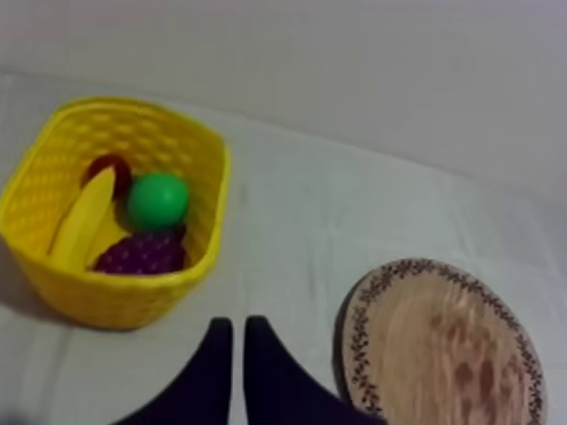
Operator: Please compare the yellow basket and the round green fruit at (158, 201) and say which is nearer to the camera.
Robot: The yellow basket
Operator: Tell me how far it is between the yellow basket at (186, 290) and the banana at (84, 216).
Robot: About 14.5 cm
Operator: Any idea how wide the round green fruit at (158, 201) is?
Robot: About 6.2 cm
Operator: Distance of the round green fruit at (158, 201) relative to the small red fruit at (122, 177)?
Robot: About 6.7 cm
